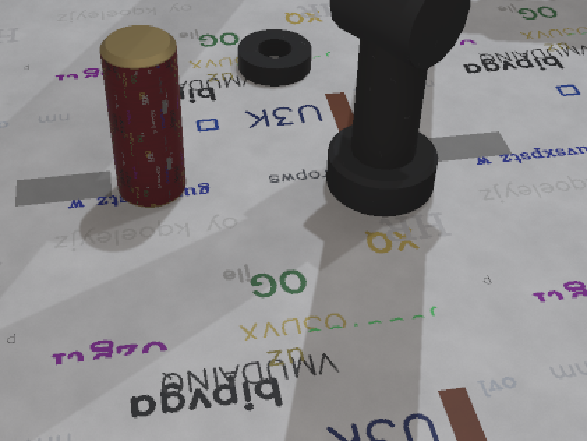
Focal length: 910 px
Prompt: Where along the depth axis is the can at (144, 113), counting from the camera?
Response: 62.8 centimeters.

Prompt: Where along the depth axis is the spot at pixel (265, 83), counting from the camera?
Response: 81.6 centimeters.

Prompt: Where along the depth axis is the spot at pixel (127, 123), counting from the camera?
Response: 63.5 centimeters.

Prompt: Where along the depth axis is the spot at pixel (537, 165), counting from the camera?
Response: 74.3 centimeters.

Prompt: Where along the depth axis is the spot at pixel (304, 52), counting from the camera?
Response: 82.6 centimeters.

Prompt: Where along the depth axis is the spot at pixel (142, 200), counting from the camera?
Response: 68.3 centimeters.

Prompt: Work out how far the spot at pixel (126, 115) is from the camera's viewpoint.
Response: 63.1 centimeters.

